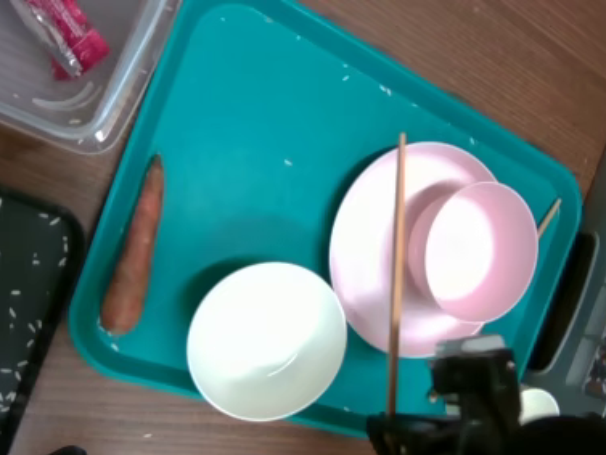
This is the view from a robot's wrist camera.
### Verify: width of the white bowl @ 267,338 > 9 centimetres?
Yes.

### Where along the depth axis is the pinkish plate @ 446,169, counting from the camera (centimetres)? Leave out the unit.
45.4

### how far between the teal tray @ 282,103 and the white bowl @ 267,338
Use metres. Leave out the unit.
0.181

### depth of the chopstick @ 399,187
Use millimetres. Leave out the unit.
435

